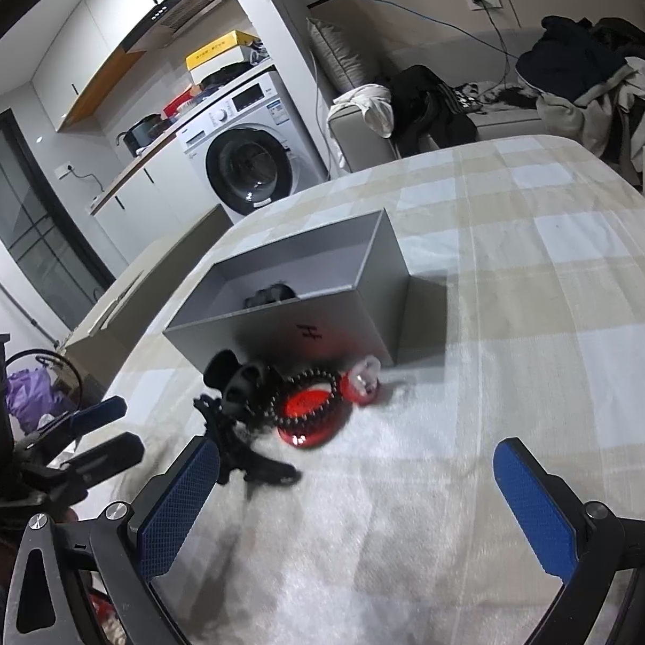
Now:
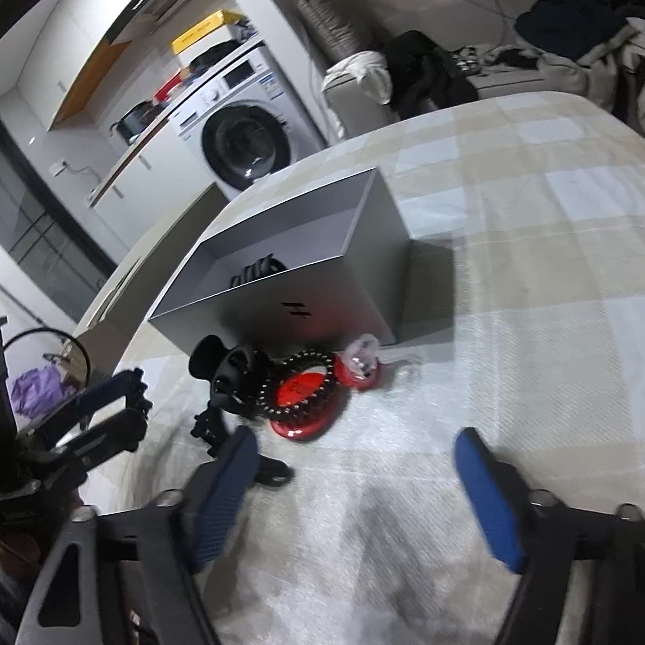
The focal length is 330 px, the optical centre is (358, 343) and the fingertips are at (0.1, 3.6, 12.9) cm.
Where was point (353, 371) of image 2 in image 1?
[357, 388]
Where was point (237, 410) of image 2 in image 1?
[247, 419]
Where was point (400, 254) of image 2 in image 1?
[399, 288]
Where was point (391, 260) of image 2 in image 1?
[392, 293]
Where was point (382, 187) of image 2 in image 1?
[388, 227]
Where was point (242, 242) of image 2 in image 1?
[253, 266]
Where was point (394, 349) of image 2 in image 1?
[392, 371]
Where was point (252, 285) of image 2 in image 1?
[269, 308]
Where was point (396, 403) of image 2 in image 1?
[393, 417]
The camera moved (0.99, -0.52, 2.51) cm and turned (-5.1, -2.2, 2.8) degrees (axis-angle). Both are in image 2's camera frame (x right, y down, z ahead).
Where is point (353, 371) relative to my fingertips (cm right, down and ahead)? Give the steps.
Match in image 1: (357, 388)
Lens distortion: small
With the camera's turn undone = (357, 388) rotated by (5.1, 2.2, -2.8) degrees = (371, 358)
Shift in x = 371 - 353 = 18 px
Pixels from centre = 371 - 358 = 13 px
Depth = (focal length × move right - pixels from centre × move ahead) / shift = (330 × 0.99 - 13 × 2.51) / 18 = (326.7 - 32.63) / 18 = 294.07 / 18 = 16.3 cm
Right of the camera = (x - centre x) × depth / focal length = (353 - 358) × 16.3 / 330 = -0.2 cm
Down from the camera = (y - centre y) × depth / focal length = (371 - 343) × 16.3 / 330 = 1.4 cm
From the fingertips = (right, down, depth) - fingertips = (-0.2, 1.4, 16.3) - (0.1, 3.6, 12.9) = (-0.3, -2.2, 3.4) cm
Is that point where the fingertips would close? no
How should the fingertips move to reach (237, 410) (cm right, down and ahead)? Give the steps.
Match in image 1: (247, 419)
Lens distortion: small
With the camera's turn undone = (247, 419) rotated by (5.1, 2.2, -2.8) degrees = (266, 393)
Shift in x = 266 - 237 = 29 px
Pixels from centre = 266 - 358 = -92 px
Depth = (focal length × move right - pixels from centre × move ahead) / shift = (330 × 0.99 - (-92) × 2.51) / 29 = (326.7 - (-230.92)) / 29 = 557.62 / 29 = 19.2 cm
Right of the camera ≈ -7.5 cm
Down from the camera ≈ 4.1 cm
From the fingertips = (right, down, depth) - fingertips = (-7.5, 4.1, 19.2) - (0.1, 3.6, 12.9) = (-7.6, 0.5, 6.3) cm
Is that point where the fingertips would close? no
